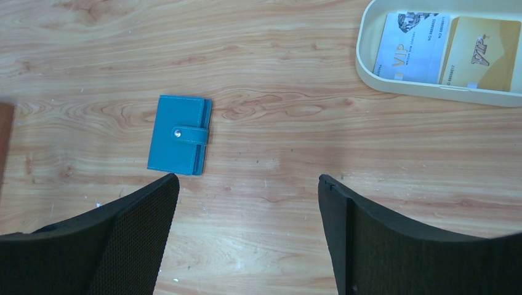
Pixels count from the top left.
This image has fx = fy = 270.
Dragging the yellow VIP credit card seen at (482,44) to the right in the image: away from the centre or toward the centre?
away from the centre
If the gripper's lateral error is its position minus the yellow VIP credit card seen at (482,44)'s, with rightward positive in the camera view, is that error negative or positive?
negative
